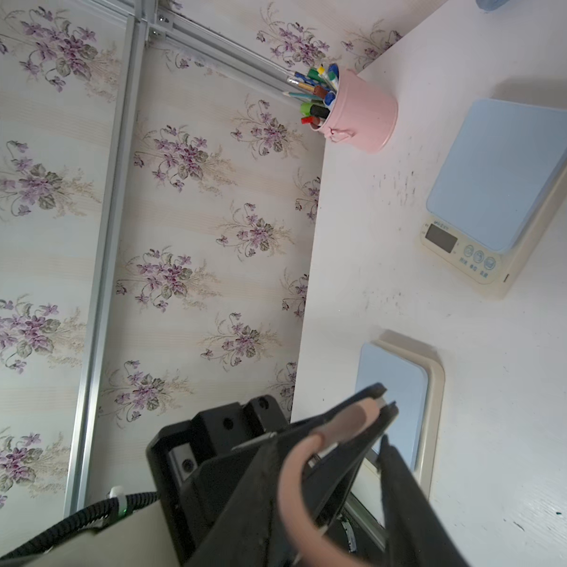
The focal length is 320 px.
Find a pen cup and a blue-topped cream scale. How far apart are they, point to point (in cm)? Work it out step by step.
Pen cup: at (360, 123), depth ≈ 49.4 cm
Blue-topped cream scale: at (520, 150), depth ≈ 30.4 cm
Gap across the image ≈ 17.3 cm
Depth gap = 49.4 − 30.4 = 19.0 cm
Total distance = √(gap across the image² + depth gap²) = √(17.3² + 19.0²) = 25.7 cm
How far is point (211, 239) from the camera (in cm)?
67.7
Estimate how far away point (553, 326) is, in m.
0.293
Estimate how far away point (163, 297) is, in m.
0.637
